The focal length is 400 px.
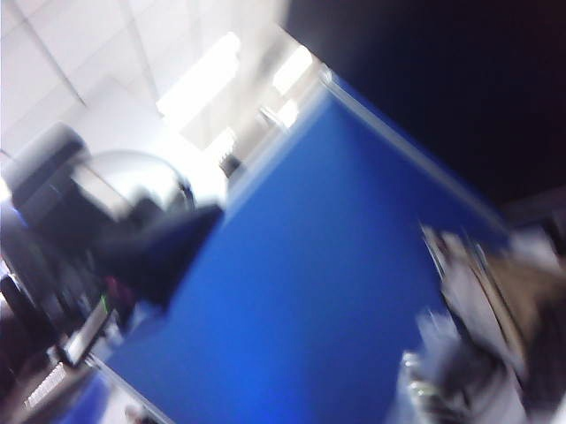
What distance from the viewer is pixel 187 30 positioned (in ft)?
7.483

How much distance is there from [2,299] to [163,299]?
135 mm

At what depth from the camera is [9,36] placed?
1510 millimetres

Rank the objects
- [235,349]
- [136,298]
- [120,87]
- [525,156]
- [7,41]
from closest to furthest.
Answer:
1. [136,298]
2. [525,156]
3. [235,349]
4. [7,41]
5. [120,87]

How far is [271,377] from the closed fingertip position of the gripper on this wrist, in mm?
485

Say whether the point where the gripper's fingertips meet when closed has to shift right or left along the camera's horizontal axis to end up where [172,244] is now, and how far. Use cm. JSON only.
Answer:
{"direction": "left", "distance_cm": 6.7}

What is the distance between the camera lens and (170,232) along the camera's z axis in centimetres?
26.2

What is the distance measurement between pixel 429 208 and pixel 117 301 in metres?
0.505

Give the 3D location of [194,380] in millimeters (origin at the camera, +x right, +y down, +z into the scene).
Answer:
(-123, 222, 529)

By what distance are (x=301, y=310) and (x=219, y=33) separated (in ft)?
7.708

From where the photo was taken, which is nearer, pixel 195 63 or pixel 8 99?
pixel 8 99

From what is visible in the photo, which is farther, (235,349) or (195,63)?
(195,63)

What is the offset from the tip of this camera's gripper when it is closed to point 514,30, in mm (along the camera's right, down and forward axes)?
(176, -171, 202)

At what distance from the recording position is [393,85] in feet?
1.433

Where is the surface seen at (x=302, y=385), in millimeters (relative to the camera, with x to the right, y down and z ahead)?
(20, 237, 545)

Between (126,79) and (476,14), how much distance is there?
2.161 meters

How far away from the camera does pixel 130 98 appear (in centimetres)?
225.1

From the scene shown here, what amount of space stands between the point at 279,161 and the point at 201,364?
31.6 centimetres

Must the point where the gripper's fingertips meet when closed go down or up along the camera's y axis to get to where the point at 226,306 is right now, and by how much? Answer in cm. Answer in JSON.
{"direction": "down", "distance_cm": 9.6}

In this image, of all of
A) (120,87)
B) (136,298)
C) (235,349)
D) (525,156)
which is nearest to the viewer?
(136,298)

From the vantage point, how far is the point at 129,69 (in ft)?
6.958

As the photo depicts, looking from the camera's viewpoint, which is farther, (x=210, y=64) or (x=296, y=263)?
(x=210, y=64)

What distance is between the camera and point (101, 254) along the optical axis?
0.851 ft

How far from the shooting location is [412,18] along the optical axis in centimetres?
35.2

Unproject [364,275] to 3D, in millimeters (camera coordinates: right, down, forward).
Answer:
(114, 96, 597)

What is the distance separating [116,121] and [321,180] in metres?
1.893

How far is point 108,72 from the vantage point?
2017 mm
